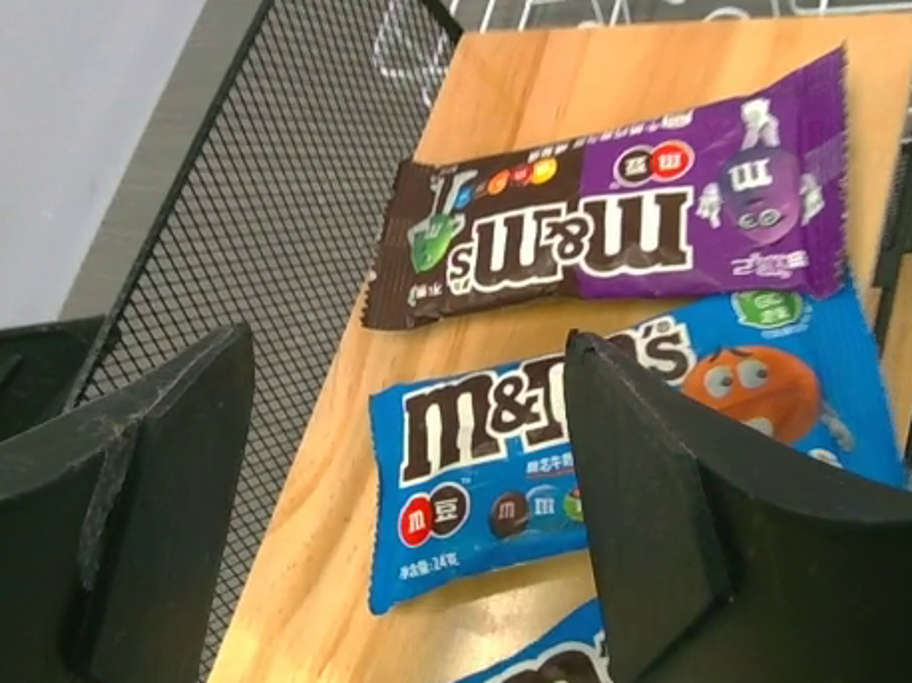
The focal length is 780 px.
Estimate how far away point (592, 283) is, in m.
0.20
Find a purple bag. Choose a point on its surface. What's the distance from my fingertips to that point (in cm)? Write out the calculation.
Where the fingertips would meet: pixel (402, 352), depth ~ 14.9 cm
Purple bag: pixel (721, 198), depth ~ 19.3 cm
Ahead = object depth - fingertip depth = 19.3 - 14.9 = 4.4 cm
Right of the fingertips ~ 7.8 cm
Down from the fingertips ~ -3.3 cm
Straight-line distance = sqrt(ahead**2 + right**2 + down**2) = sqrt(4.4**2 + 7.8**2 + (-3.3)**2) = 9.5 cm
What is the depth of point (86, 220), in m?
0.72
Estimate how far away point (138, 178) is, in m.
0.68
